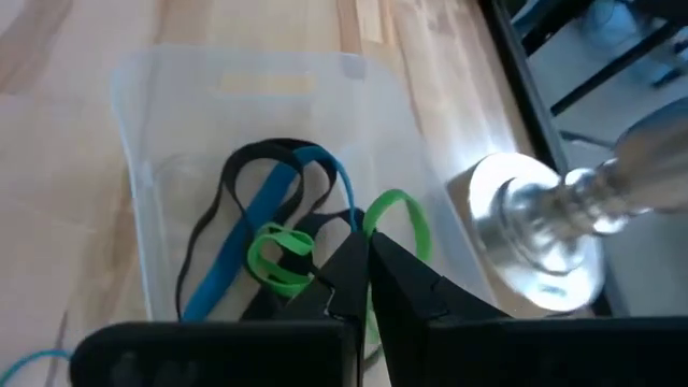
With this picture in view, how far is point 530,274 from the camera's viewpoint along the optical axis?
0.774 ft

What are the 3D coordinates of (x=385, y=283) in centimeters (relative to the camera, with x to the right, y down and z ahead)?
(1.1, 2.3, 8.6)

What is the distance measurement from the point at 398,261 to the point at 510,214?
193 mm

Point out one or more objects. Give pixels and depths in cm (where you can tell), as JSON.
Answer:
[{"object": "green band", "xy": [392, 215]}, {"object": "bin", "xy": [161, 128], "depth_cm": 22.0}]

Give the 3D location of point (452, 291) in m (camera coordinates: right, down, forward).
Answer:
(0.022, 0.020, 0.069)

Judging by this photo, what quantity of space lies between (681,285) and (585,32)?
1812 millimetres

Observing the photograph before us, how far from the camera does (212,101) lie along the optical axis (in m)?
0.242

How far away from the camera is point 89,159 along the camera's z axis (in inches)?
7.68

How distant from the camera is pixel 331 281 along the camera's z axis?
7.2 centimetres

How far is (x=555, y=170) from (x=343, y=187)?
228 mm

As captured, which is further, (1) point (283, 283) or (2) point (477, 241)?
(2) point (477, 241)

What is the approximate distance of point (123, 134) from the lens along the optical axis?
0.684ft

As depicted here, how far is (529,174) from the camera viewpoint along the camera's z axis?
27.3 cm

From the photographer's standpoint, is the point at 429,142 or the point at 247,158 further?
the point at 429,142

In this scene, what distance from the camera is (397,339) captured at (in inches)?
3.09

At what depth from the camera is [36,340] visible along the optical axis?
0.504ft

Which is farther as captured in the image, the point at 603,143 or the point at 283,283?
the point at 603,143
